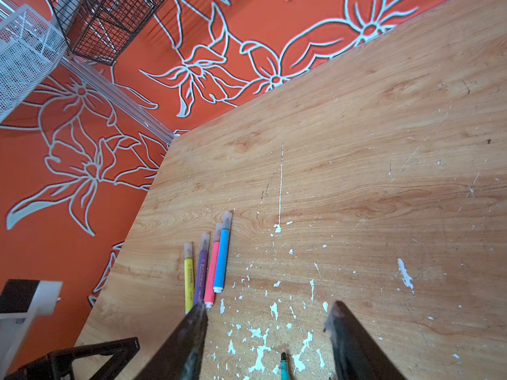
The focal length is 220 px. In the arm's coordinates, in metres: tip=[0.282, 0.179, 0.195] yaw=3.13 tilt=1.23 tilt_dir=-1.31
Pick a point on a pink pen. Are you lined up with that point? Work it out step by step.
Pink pen: pixel (209, 295)
Spot straight below the gripper: (377, 344)
Offset right in the picture: about -0.229 m
Offset up in the picture: about 0.071 m
Picture right, in the arm's axes = (cos(yaw), sin(yaw)) = (cos(3.13), sin(3.13)) = (-1.000, 0.012)
Picture up, in the arm's axes = (-sin(yaw), cos(yaw)) = (-0.012, -1.000)
Move = offset right * picture right + offset up * picture up = -0.229 * (-1.000, 0.012) + 0.071 * (-0.012, -1.000) = (0.228, -0.074) m
Goal = tip + move = (0.282, 0.179) + (0.228, -0.074) = (0.510, 0.105) m
Distance to move = sqrt(0.228^2 + (-0.074)^2) = 0.240 m
Lined up (within 0.02 m)? 0.240 >= 0.02, so no
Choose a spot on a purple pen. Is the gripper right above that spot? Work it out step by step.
Purple pen: pixel (201, 272)
Spot straight below the gripper: (377, 344)
Offset right in the picture: about -0.259 m
Offset up in the picture: about 0.111 m
Picture right, in the arm's axes = (cos(yaw), sin(yaw)) = (cos(3.13), sin(3.13)) = (-1.000, 0.012)
Picture up, in the arm's axes = (-sin(yaw), cos(yaw)) = (-0.012, -1.000)
Move = offset right * picture right + offset up * picture up = -0.259 * (-1.000, 0.012) + 0.111 * (-0.012, -1.000) = (0.258, -0.114) m
Goal = tip + move = (0.282, 0.179) + (0.258, -0.114) = (0.540, 0.065) m
Distance to move = sqrt(0.258^2 + (-0.114)^2) = 0.282 m
Lined up (within 0.02 m)? 0.282 >= 0.02, so no
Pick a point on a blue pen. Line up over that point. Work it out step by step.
Blue pen: pixel (222, 256)
Spot straight below the gripper: (377, 344)
Offset right in the picture: about -0.210 m
Offset up in the picture: about 0.128 m
Picture right, in the arm's axes = (cos(yaw), sin(yaw)) = (cos(3.13), sin(3.13)) = (-1.000, 0.012)
Picture up, in the arm's axes = (-sin(yaw), cos(yaw)) = (-0.012, -1.000)
Move = offset right * picture right + offset up * picture up = -0.210 * (-1.000, 0.012) + 0.128 * (-0.012, -1.000) = (0.208, -0.131) m
Goal = tip + move = (0.282, 0.179) + (0.208, -0.131) = (0.490, 0.048) m
Distance to move = sqrt(0.208^2 + (-0.131)^2) = 0.246 m
Lined up before moving (within 0.02 m)? 0.246 >= 0.02, so no
